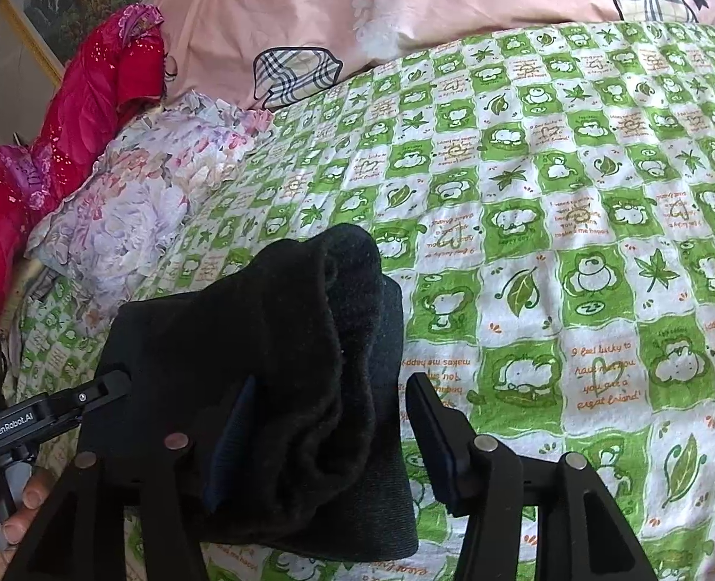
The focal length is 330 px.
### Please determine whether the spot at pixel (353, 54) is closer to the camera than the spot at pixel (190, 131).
Yes

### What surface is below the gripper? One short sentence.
It is a bed covered with a green and white patterned sheet.

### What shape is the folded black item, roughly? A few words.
Roughly rectangular, with a bunched fold

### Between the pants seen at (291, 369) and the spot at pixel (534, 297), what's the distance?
120 mm

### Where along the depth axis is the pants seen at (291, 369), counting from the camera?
98 mm

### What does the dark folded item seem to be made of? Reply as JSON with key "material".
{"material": "fabric"}

